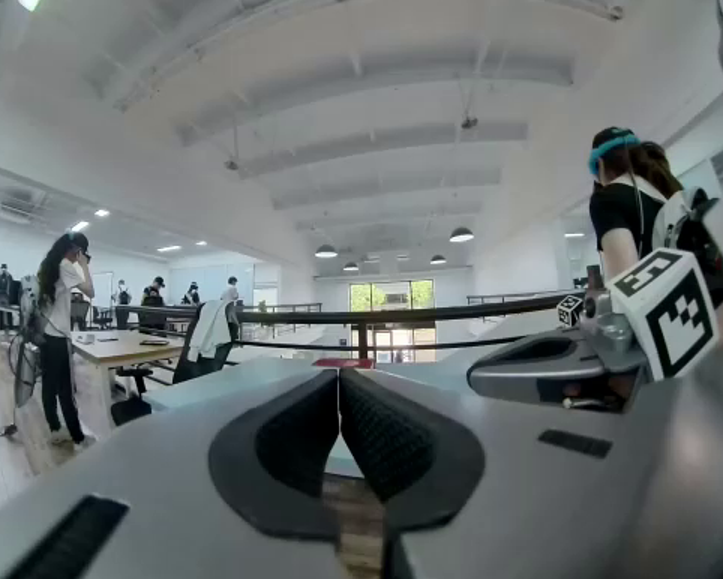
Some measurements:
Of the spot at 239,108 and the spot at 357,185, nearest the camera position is the spot at 239,108.
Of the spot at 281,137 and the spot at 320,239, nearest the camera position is the spot at 281,137.
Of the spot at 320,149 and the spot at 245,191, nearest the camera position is the spot at 320,149.
